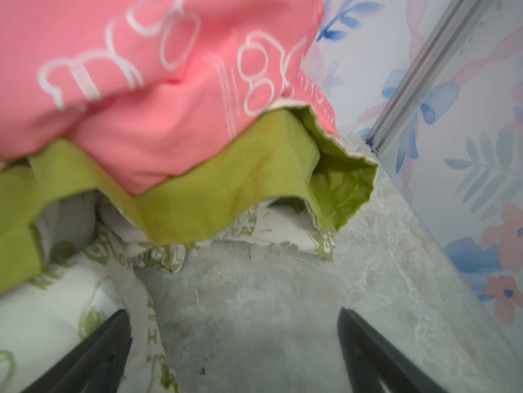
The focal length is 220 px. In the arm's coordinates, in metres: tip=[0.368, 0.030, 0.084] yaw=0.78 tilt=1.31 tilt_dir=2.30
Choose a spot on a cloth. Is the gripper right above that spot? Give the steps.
Cloth: pixel (143, 79)
Where the gripper would land: (211, 368)
Offset right in the image ≈ -0.047 m
Offset up in the image ≈ 0.053 m
Image right, in the arm's axes = (cos(yaw), sin(yaw)) = (cos(0.78), sin(0.78)) = (0.711, 0.703)
Image up, in the arm's axes = (-sin(yaw), cos(yaw)) = (-0.703, 0.711)
Move = offset right * image right + offset up * image up = -0.047 * (0.711, 0.703) + 0.053 * (-0.703, 0.711) = (-0.071, 0.005) m
Goal = tip + move = (0.368, 0.030) + (-0.071, 0.005) = (0.297, 0.035) m
Distance to move = sqrt((-0.071)^2 + 0.005^2) = 0.071 m
Lined up (within 0.02 m)? 0.071 >= 0.02, so no
